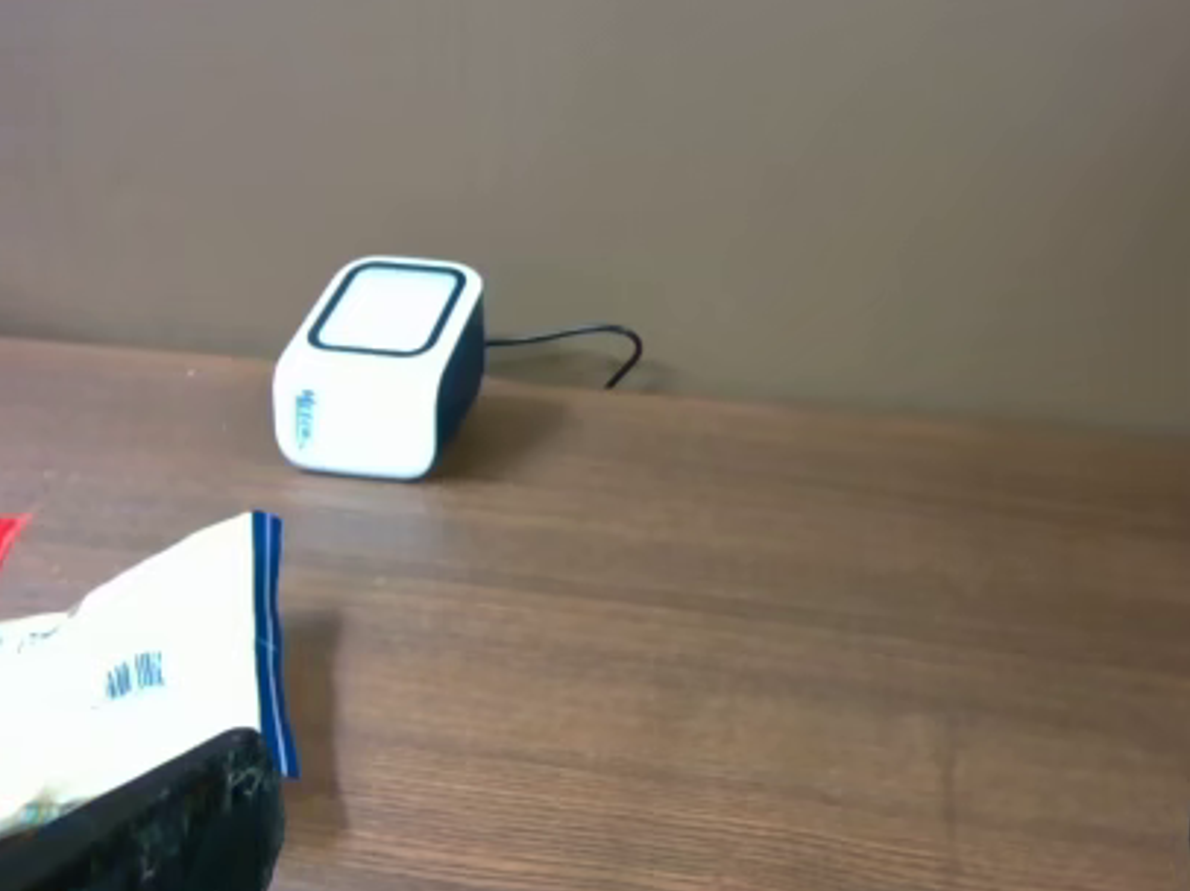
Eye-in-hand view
Would the printed barcode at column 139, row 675 need a longer hook than the white barcode scanner to pull it in to the camera?
A) no
B) yes
A
Right or left: which direction should I push the printed barcode to widen its gap from the photo's centre line?
A) right
B) left
B
A time-of-flight sensor at the camera times light round trips. Which gives the shorter round trip: the white barcode scanner or the printed barcode?
A) the white barcode scanner
B) the printed barcode
B
